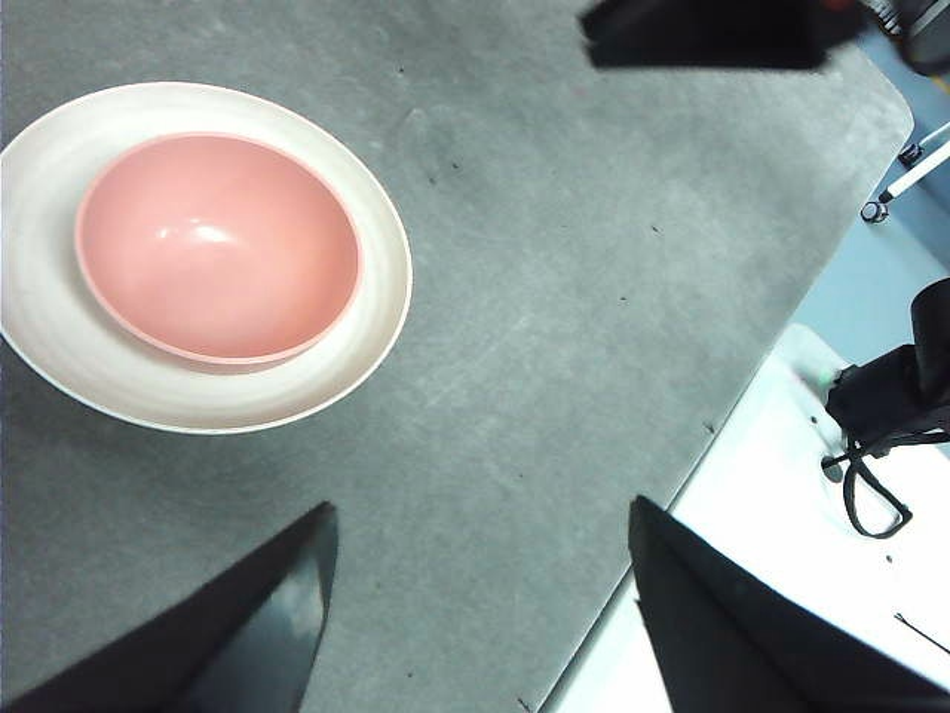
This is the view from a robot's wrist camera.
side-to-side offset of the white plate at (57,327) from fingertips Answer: 176 mm to the left
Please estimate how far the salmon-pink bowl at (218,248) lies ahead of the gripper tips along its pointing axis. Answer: 250 mm
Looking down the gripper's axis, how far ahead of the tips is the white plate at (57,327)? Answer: 159 mm
